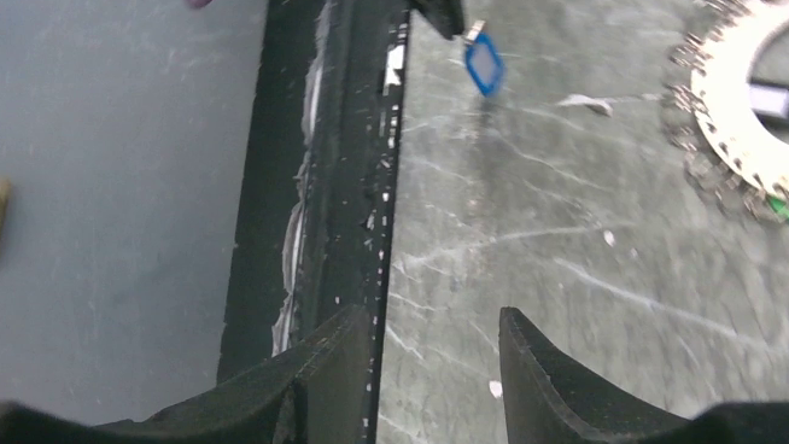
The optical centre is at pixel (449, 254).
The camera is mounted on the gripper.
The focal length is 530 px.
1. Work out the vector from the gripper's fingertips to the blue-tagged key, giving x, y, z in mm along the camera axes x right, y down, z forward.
[25, -127, 148]
